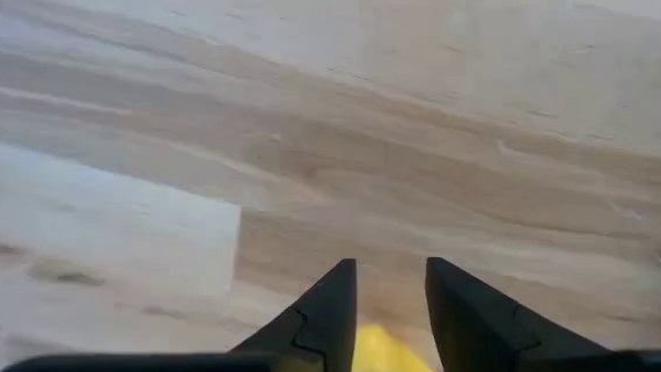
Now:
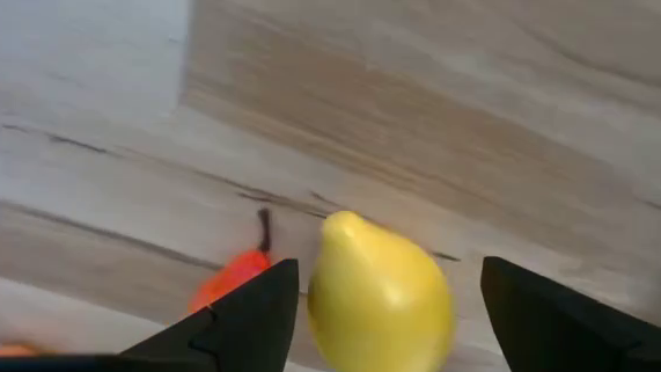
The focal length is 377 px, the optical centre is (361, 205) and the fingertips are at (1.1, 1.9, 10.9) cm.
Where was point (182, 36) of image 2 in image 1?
[233, 236]
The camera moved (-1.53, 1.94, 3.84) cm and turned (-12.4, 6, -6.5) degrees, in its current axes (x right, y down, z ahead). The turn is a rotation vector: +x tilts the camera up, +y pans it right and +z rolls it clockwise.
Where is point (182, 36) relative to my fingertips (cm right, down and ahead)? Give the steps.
Same point in image 1: (233, 236)
Lens distortion: small
With the camera's turn undone = (233, 236) rotated by (12.4, -6, 6.5) degrees = (187, 136)
Parallax in y = 136 - 36 = 100 px
Pixels from centre = 136 - 205 = -69 px
Depth = (focal length · move down - pixels from centre · move ahead) / parallax = (377 · 1.94 - (-69) · 3.84) / 100 = (731.38 - (-264.96)) / 100 = 996.34 / 100 = 10.0 cm
Right of the camera = (x - centre x) · depth / focal length = (182 - 361) · 10.0 / 377 = -4.7 cm
Down from the camera = (y - centre y) · depth / focal length = (36 - 205) · 10.0 / 377 = -4.5 cm
Offset = (right, down, depth) - fingertips = (-4.7, -4.5, 10.0) - (1.1, 1.9, 10.9) = (-5.8, -6.4, -0.9) cm
Would the fingertips close on that exact spot? no
